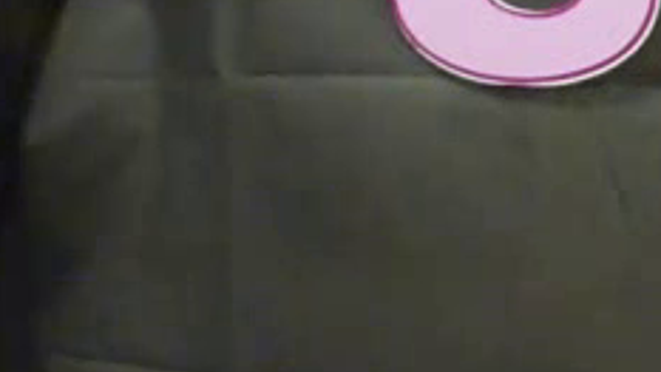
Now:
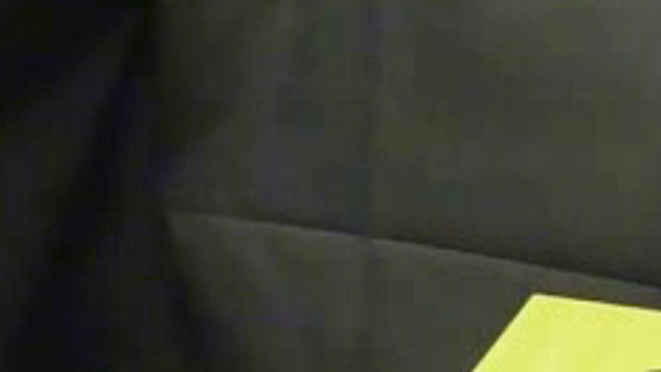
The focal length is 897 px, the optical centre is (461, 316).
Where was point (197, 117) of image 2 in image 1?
[62, 260]
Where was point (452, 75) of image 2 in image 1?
[297, 215]
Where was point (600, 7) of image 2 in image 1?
[433, 145]
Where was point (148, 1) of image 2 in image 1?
[13, 151]
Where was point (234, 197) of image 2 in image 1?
[102, 342]
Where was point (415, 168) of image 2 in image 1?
[266, 308]
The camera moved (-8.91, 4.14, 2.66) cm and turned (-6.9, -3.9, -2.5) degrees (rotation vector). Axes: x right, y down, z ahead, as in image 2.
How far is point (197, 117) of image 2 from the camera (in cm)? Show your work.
Match in image 1: (62, 260)
Lens distortion: too large to triangulate
Estimated depth ≈ 90.6 cm
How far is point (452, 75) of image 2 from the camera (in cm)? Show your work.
Match in image 1: (297, 215)
Lens distortion: too large to triangulate
Estimated depth ≈ 85.6 cm
